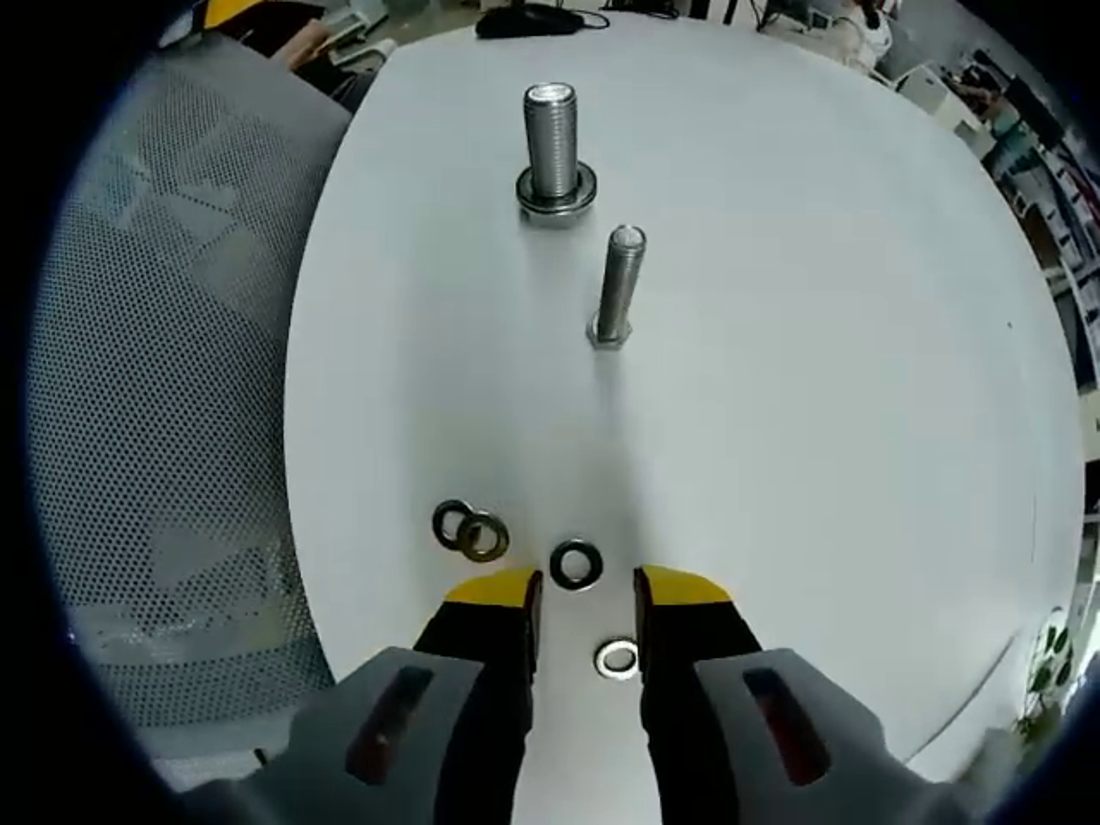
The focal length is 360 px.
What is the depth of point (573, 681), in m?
0.115
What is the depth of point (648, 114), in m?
0.175
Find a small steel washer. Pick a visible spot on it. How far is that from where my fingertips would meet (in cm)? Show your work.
Where the fingertips would meet: at (602, 560), depth ≈ 12.8 cm
Small steel washer: at (574, 545), depth ≈ 12.5 cm
Forward = object depth − fingertip depth = 12.5 − 12.8 = -0.3 cm
Right of the fingertips ≈ -1.0 cm
Down from the fingertips ≈ -0.7 cm
Straight-line distance = √(forward² + right² + down²) = √((-0.3)² + (-1.0)² + (-0.7)²) = 1.3 cm
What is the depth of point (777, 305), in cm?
14.5
